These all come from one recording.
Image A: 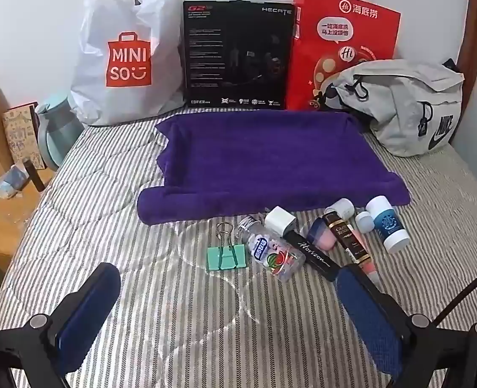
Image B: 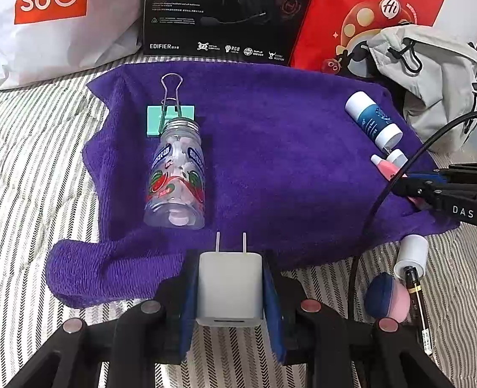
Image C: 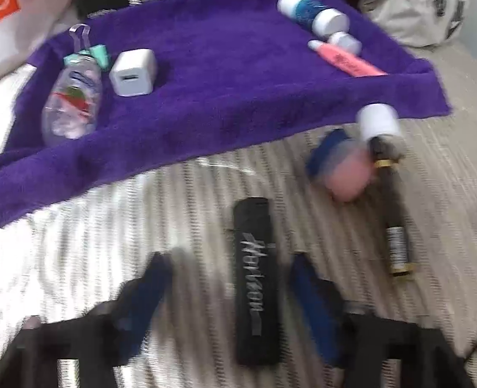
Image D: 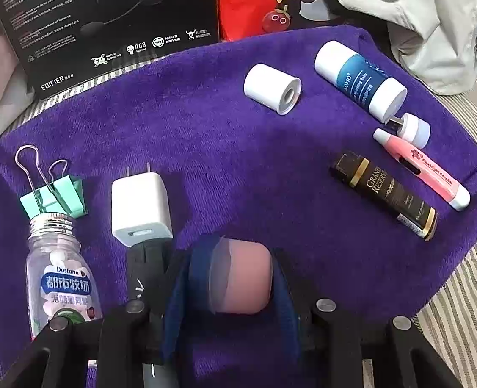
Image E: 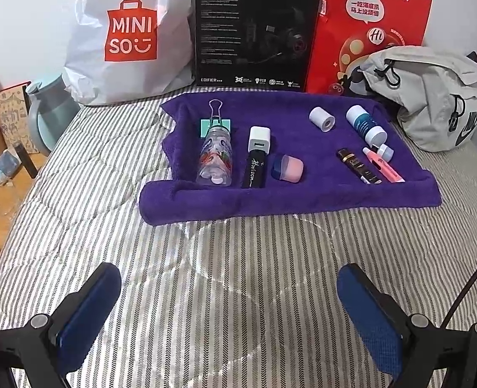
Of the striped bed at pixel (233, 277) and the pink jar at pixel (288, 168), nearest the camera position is the striped bed.
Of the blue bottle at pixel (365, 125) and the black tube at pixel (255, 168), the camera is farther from the blue bottle.
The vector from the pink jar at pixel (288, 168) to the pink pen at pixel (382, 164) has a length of fifteen centimetres.
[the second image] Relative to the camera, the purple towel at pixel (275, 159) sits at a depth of twenty-three centimetres.
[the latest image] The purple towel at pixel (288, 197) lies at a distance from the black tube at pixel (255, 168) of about six centimetres.
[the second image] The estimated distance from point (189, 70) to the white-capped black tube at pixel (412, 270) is twenty-eight centimetres.
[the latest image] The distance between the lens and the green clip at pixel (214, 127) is thirty-three centimetres.
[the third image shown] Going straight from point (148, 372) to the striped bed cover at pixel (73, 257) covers eight centimetres.
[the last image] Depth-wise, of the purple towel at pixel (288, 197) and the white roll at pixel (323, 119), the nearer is the purple towel.
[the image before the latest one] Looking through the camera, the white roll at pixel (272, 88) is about sixteen centimetres away.
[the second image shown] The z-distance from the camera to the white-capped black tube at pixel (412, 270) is seventeen centimetres.
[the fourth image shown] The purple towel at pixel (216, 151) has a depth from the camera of sixteen centimetres.
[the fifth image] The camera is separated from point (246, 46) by forty-one centimetres.
